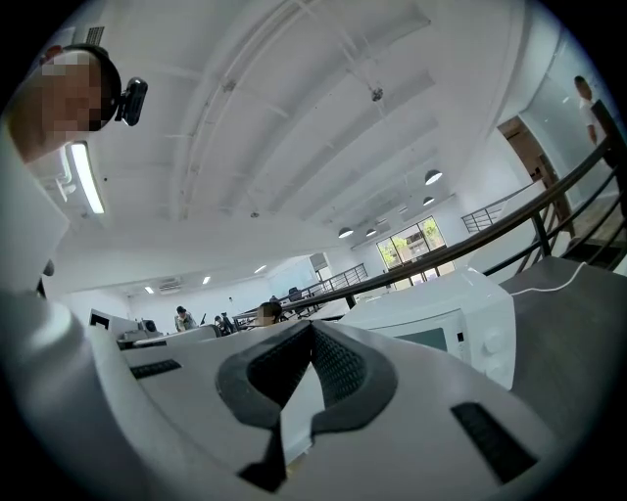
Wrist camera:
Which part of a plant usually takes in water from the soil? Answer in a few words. The roots
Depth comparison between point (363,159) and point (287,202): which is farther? point (287,202)
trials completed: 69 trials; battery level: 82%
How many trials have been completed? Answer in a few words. 69 trials
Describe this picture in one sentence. A fisheye view past a dark-tipped gripper shows a large white room with a curved ceiling, dark railings, a white appliance and several people.
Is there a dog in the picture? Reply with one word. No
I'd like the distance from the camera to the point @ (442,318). 0.8 feet
